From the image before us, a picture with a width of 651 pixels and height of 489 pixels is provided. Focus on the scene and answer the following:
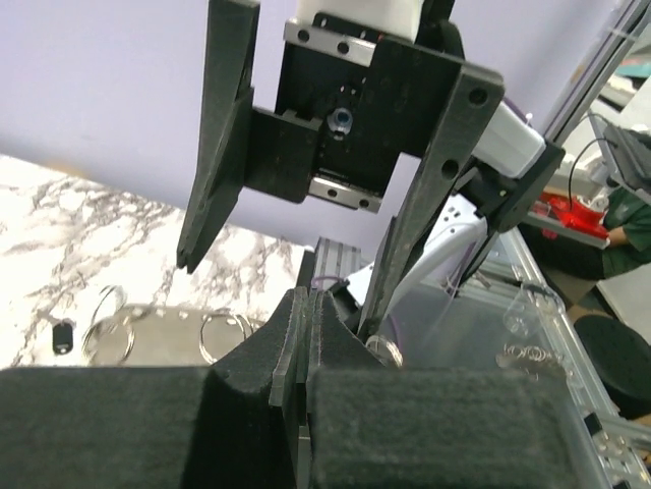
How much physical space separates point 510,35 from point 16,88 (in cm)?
83.8

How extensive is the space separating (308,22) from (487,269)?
2.928ft

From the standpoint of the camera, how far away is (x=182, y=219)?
0.771m

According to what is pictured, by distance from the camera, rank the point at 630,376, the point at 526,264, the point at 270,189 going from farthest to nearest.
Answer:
the point at 630,376 > the point at 526,264 > the point at 270,189

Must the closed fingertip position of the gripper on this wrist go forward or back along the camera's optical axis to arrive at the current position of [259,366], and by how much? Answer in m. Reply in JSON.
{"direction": "back", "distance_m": 0.068}

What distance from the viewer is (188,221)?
0.576 feet

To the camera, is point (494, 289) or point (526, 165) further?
point (494, 289)

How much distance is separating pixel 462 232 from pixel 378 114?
32.9 cm

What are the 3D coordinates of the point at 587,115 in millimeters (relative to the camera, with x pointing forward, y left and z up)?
(828, -543, 281)

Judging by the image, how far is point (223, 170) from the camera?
7.34 inches

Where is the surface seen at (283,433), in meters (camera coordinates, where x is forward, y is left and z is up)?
(0.078, 0.009, -0.036)

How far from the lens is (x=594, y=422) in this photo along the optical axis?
26.49 inches

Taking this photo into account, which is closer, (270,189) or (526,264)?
(270,189)

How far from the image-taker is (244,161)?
219mm

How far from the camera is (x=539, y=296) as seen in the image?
88.2 centimetres

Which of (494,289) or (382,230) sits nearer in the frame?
(382,230)

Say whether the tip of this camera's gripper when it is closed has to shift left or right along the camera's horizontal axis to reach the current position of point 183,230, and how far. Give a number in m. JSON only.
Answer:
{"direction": "left", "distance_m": 0.057}

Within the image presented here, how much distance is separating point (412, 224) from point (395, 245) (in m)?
0.012

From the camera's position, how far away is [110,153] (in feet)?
2.518

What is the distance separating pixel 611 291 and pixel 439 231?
255.6 centimetres

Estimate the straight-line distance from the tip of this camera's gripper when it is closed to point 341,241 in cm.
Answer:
70.8

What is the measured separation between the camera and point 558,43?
586 mm

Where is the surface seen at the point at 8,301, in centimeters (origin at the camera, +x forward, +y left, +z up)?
(53.4, 43.4, -7.0)

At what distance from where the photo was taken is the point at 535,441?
3.1 centimetres

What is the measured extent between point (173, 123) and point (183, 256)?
632 mm

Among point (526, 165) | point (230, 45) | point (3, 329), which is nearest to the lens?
point (230, 45)

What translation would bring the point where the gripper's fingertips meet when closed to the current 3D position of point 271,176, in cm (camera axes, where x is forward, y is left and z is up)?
(8.0, 2.6, 6.0)
